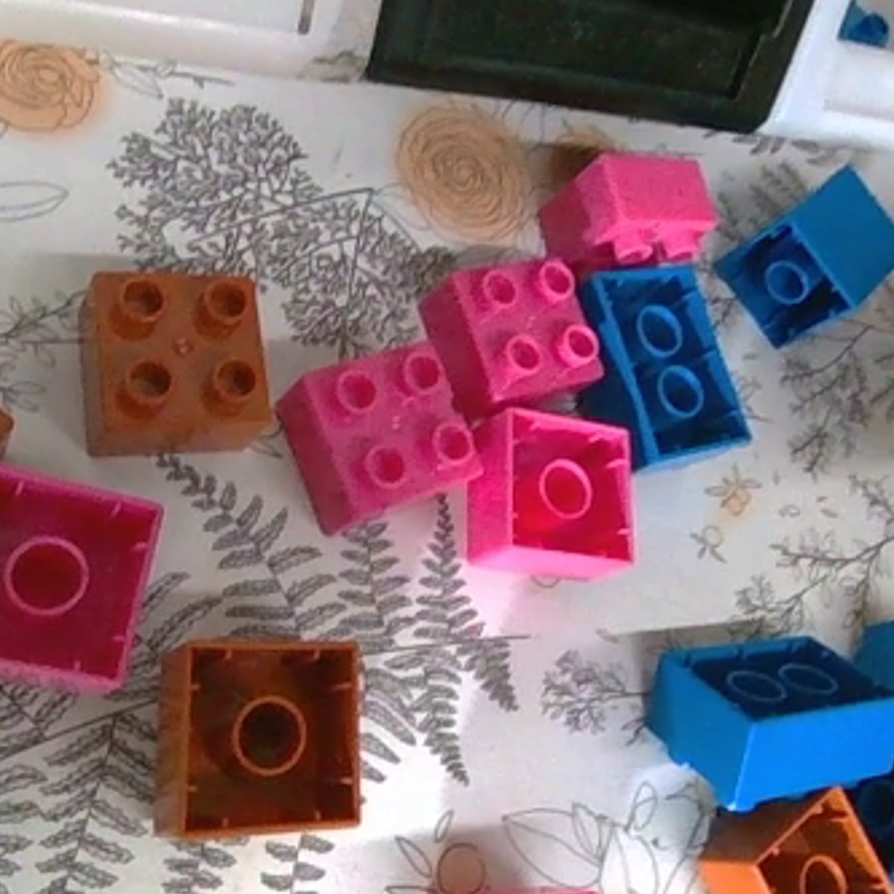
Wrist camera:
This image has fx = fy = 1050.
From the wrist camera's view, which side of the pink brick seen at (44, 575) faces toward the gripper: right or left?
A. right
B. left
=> A
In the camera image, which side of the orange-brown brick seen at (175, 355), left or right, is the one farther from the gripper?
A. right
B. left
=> B
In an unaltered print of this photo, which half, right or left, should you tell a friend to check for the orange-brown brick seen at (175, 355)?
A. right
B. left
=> B
